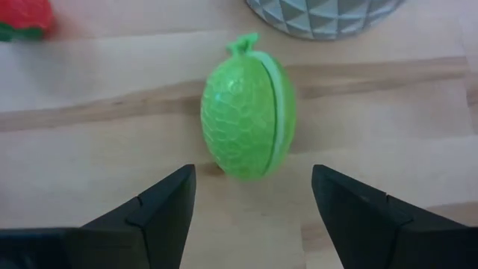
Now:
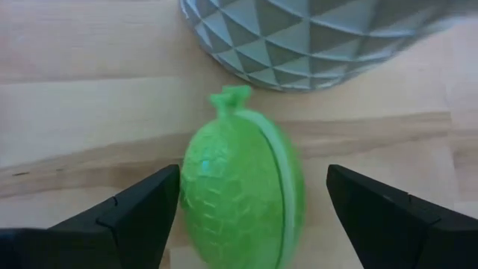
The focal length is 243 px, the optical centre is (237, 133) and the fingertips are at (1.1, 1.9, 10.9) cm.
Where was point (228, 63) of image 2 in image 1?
[270, 15]
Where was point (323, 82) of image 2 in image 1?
[347, 25]
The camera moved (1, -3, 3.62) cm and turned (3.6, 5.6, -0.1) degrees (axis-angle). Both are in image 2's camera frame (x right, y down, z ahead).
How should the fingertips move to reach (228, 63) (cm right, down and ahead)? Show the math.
Match in image 1: (270, 15)
Lens distortion: small
Corrected for the turn = (270, 15) rotated by (-3.6, -5.6, 0.1) degrees = (246, 34)
Shift in y = 34 − 63 = -29 px
Pixels from centre = 34 − 133 = -99 px
Depth = (focal length × move down − pixels from centre × move ahead) / shift = (243 × (-3) − (-99) × 3.62) / (-29) = (-729 − (-358.38)) / (-29) = -370.62 / (-29) = 12.8 cm
Right of the camera = (x − centre x) × depth / focal length = (228 − 237) × 12.8 / 243 = -0.5 cm
Down from the camera = (y − centre y) × depth / focal length = (63 − 133) × 12.8 / 243 = -3.7 cm
Offset = (right, down, depth) − fingertips = (-0.5, -3.7, 12.8) − (1.1, 1.9, 10.9) = (-1.6, -5.6, 1.9) cm
Between the fingers? no
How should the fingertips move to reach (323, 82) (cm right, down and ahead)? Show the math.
Match in image 1: (347, 25)
Lens distortion: small
Corrected for the turn = (347, 25) rotated by (-3.6, -5.6, 0.1) degrees = (317, 47)
Shift in y = 47 − 82 = -35 px
Pixels from centre = 47 − 133 = -86 px
Depth = (focal length × move down − pixels from centre × move ahead) / shift = (243 × (-3) − (-86) × 3.62) / (-35) = (-729 − (-311.32)) / (-35) = -417.68 / (-35) = 11.9 cm
Right of the camera = (x − centre x) × depth / focal length = (323 − 237) × 11.9 / 243 = 4.2 cm
Down from the camera = (y − centre y) × depth / focal length = (82 − 133) × 11.9 / 243 = -2.5 cm
Offset = (right, down, depth) − fingertips = (4.2, -2.5, 11.9) − (1.1, 1.9, 10.9) = (3.1, -4.4, 1.0) cm
Between the fingers? no
